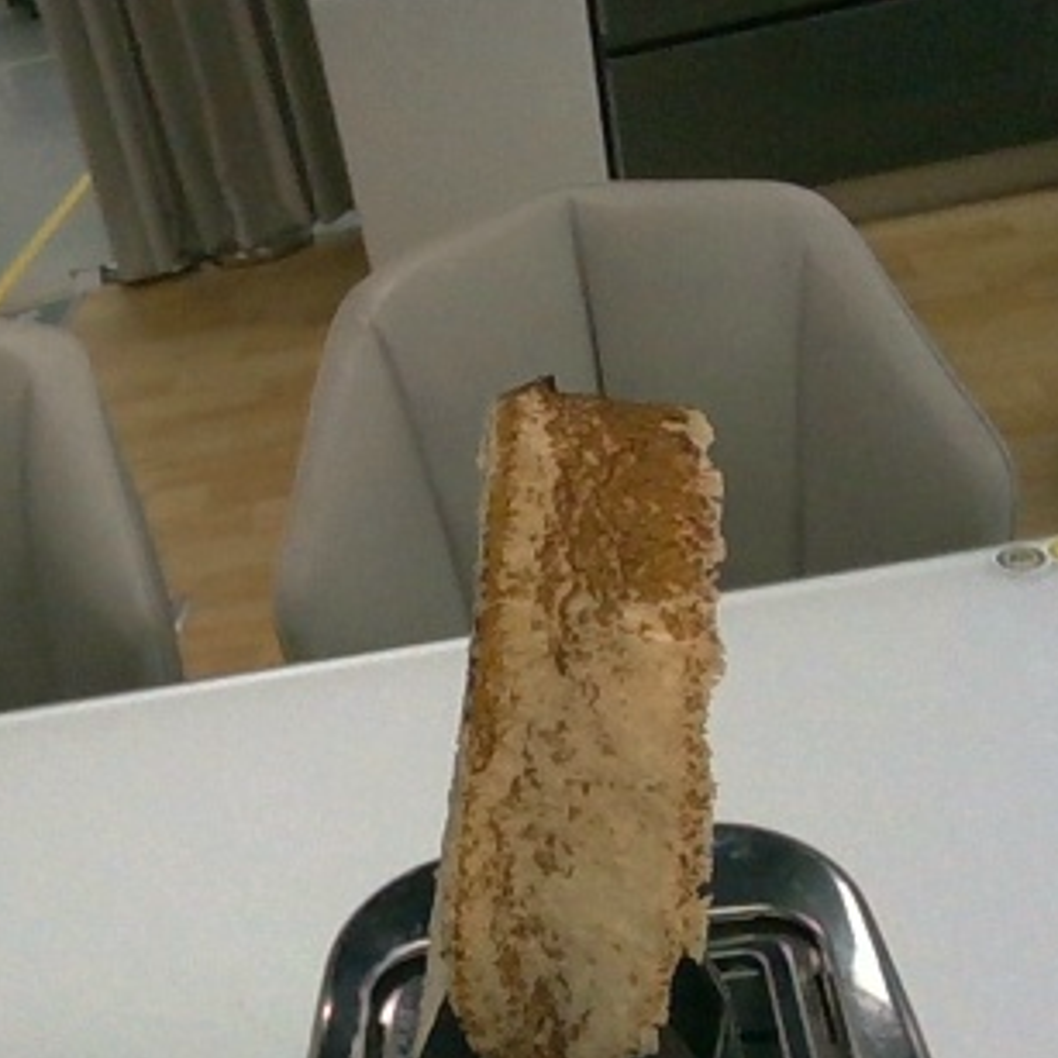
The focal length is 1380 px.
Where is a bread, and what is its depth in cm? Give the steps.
Location: (577, 842)
Endpoints: (460, 760), (710, 787)
Size in the image = sqrt((710 - 460)^2 + (787 - 760)^2) = 251 px
Actual size ≈ 1.7 cm
Distance from the camera = focal length * actual size / size in the image = 1380 * 1.7 / 251 = 9.3 cm
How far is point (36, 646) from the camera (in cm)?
102.6
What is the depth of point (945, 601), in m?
0.75
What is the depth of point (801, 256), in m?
0.89
